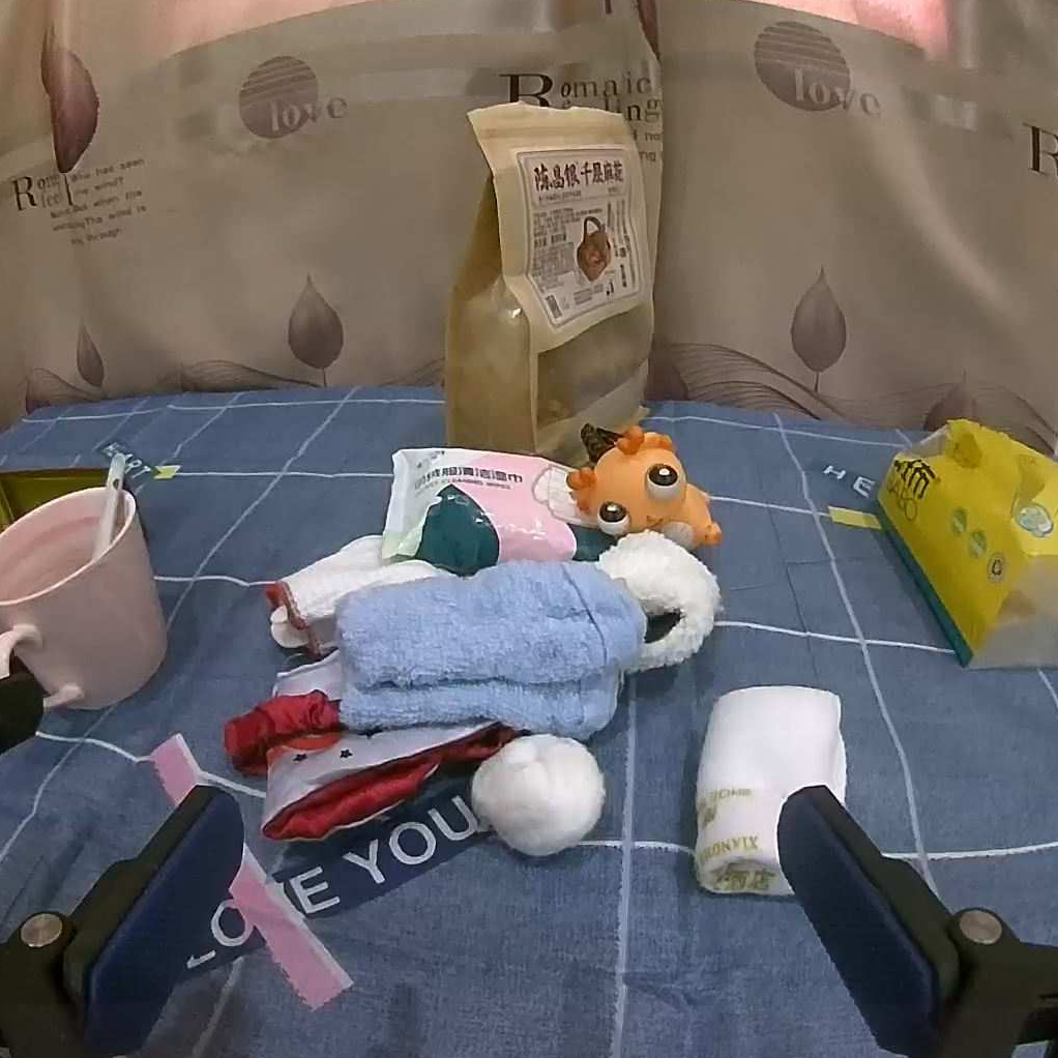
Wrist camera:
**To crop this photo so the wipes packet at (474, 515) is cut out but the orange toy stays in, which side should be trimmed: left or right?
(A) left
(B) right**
A

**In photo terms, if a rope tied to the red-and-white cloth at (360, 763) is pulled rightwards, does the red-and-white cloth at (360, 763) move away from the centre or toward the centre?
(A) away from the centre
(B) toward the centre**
B

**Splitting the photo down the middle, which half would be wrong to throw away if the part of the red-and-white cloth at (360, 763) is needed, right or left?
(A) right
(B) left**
B

